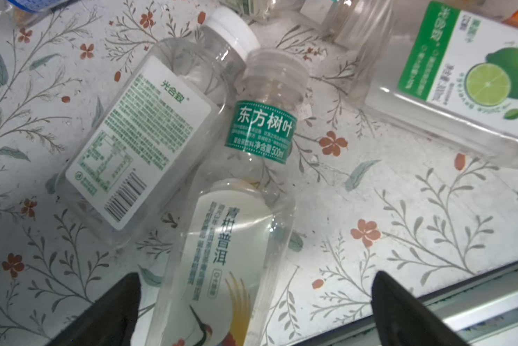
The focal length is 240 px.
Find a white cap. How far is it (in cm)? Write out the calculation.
Pixel: (227, 24)
Edges: (226, 41), (244, 21)
Apparent span = √((244 − 226)² + (41 − 21)²) = 27 px
True span ≈ 1.6 cm
Distance = focal length × true span ÷ apparent span = 240 × 1.6 ÷ 27 = 14.2 cm
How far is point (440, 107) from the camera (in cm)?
13.0
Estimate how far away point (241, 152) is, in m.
0.147
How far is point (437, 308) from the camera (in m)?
0.162
